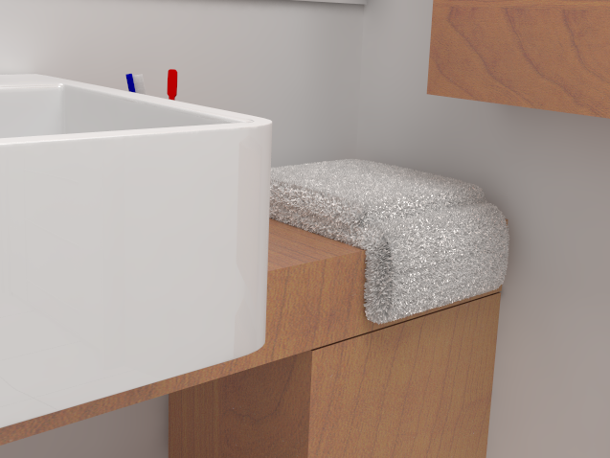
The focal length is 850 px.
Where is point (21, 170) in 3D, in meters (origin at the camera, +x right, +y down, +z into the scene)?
(-0.21, -0.04, 0.62)

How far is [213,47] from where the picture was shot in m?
1.36

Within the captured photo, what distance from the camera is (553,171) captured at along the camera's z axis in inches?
51.1

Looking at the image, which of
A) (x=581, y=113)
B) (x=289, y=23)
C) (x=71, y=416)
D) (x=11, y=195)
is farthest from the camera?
(x=289, y=23)

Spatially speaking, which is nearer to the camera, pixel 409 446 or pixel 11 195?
pixel 11 195

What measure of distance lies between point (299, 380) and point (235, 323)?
403 millimetres

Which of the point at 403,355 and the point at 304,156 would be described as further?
the point at 304,156

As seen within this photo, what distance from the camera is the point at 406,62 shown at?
149 cm

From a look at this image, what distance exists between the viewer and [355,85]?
1.58 metres

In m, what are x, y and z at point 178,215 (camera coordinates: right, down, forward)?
(-0.11, -0.01, 0.72)

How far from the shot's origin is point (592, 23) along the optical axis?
104 centimetres

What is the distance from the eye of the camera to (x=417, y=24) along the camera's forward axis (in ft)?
4.80

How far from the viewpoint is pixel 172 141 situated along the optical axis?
2.31ft

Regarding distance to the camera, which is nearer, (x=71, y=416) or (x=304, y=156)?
(x=71, y=416)

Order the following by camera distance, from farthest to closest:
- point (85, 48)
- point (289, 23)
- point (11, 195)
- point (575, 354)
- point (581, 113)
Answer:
point (289, 23)
point (575, 354)
point (85, 48)
point (581, 113)
point (11, 195)

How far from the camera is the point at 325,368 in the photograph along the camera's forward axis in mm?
1164

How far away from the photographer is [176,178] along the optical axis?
28.1 inches

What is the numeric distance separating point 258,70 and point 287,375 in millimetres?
529

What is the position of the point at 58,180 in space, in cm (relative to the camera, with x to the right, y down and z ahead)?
(-19, -4, 64)

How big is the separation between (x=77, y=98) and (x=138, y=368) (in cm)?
44

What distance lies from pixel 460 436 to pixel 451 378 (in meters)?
0.12

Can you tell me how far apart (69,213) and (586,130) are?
0.85 m

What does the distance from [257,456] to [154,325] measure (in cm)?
60
